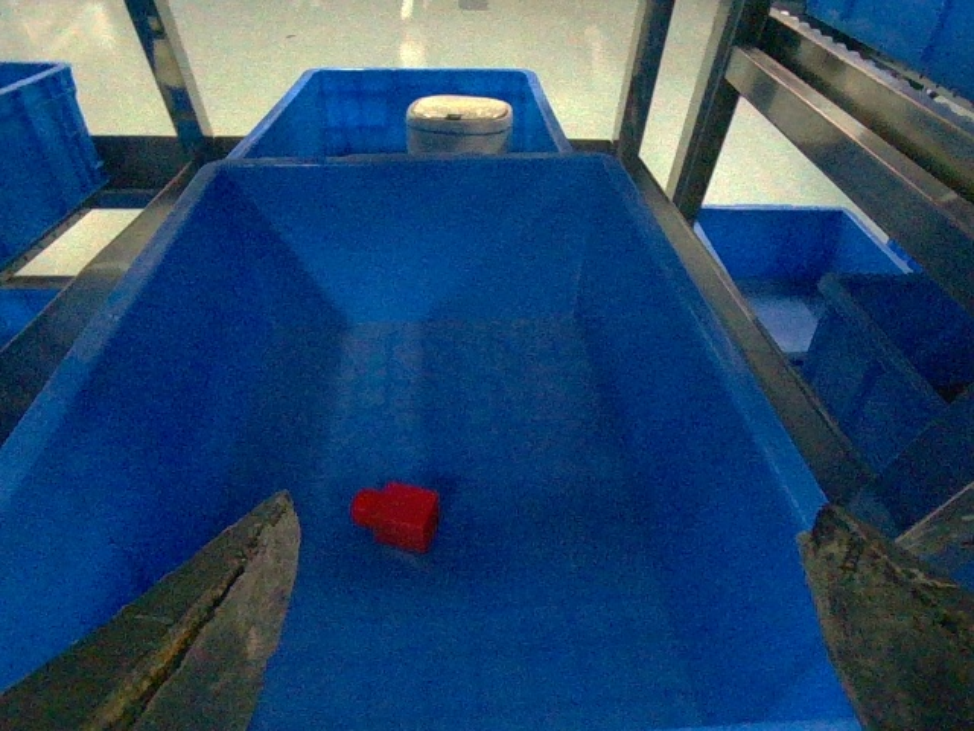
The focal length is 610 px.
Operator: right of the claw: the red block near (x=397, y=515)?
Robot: No.
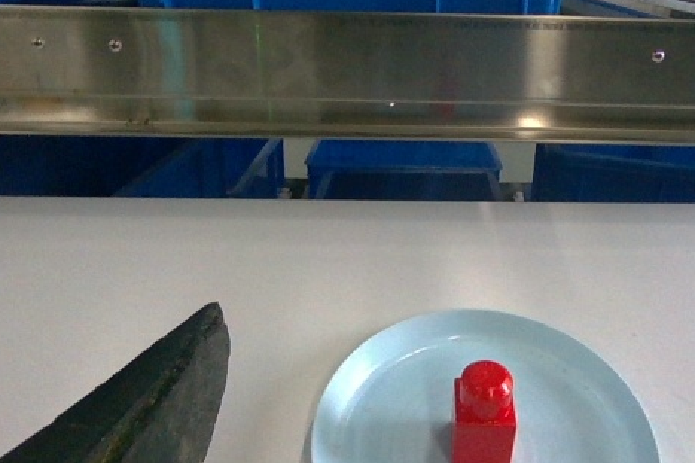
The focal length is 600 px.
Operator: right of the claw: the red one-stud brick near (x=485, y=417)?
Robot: Yes.
